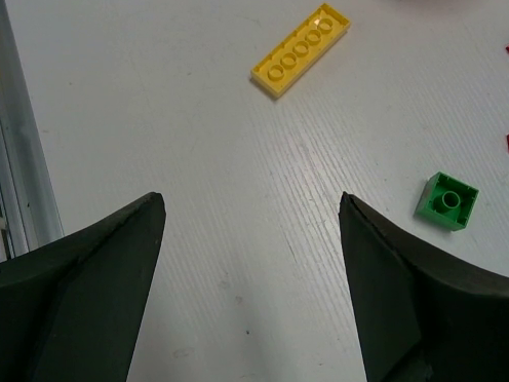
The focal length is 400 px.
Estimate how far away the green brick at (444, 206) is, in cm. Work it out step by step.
Real size ≈ 3.6 cm
Endpoints: (437, 224), (457, 180)
Size in pixels = √((457 − 437)² + (224 − 180)²) = 48 px
Distance from the camera = focal length × real size ÷ size in pixels = 400 × 3.6 ÷ 48 = 30.0 cm
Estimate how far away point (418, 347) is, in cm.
7.5
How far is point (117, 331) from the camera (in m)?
0.105
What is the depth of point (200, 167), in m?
0.322
